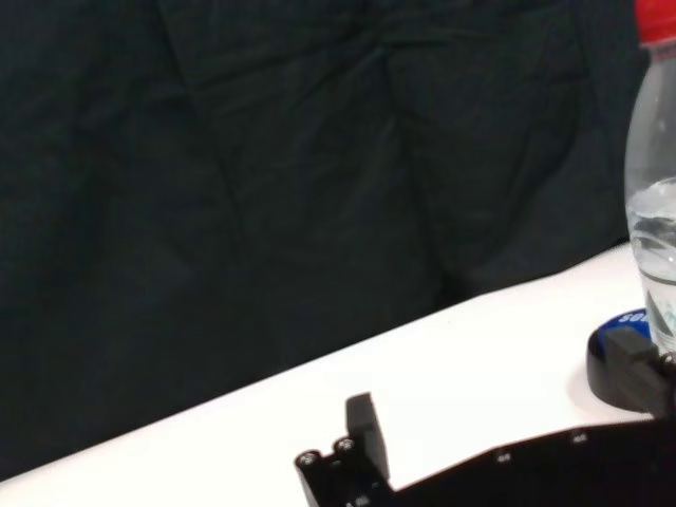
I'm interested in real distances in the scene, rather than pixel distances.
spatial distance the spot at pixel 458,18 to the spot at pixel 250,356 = 34.9 centimetres
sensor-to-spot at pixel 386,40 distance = 55.3 centimetres
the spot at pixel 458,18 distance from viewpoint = 55.0 centimetres
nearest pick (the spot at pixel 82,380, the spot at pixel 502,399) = The spot at pixel 502,399
